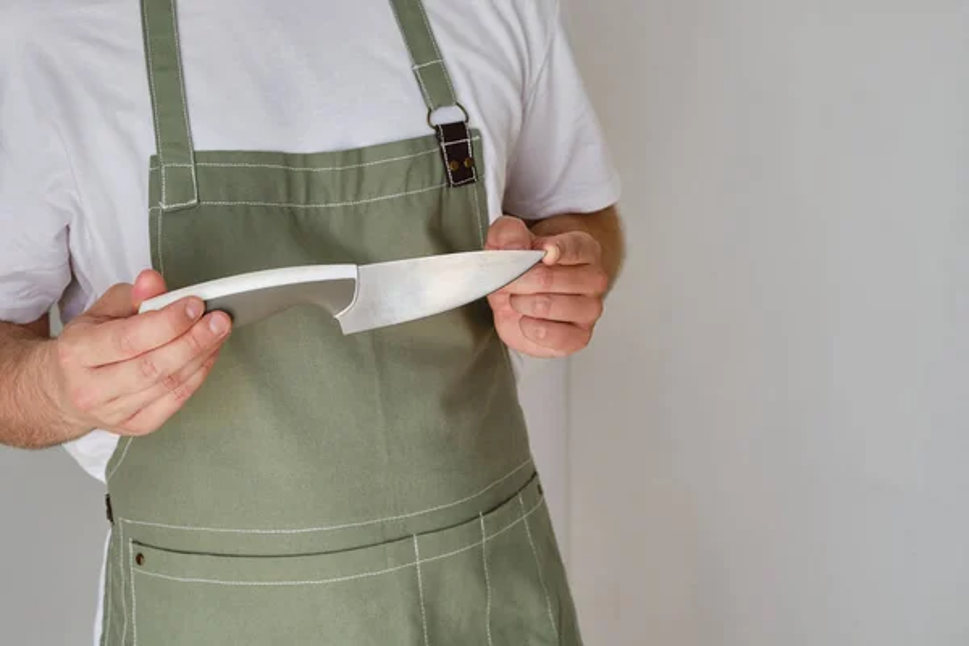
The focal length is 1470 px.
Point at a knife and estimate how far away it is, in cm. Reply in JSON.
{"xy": [362, 289], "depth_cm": 110.5}
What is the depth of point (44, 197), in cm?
121.6
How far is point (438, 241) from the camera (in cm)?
132.3
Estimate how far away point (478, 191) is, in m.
1.35
